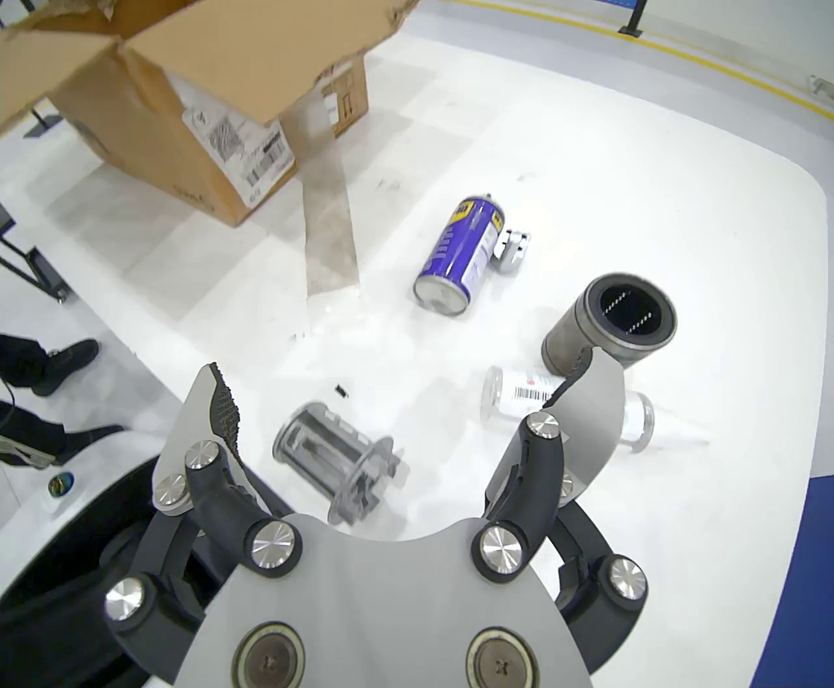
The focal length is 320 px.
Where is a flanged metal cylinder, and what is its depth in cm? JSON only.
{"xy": [623, 316], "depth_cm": 19.1}
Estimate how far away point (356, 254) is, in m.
0.292
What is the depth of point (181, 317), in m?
0.274
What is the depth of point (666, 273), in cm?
26.3
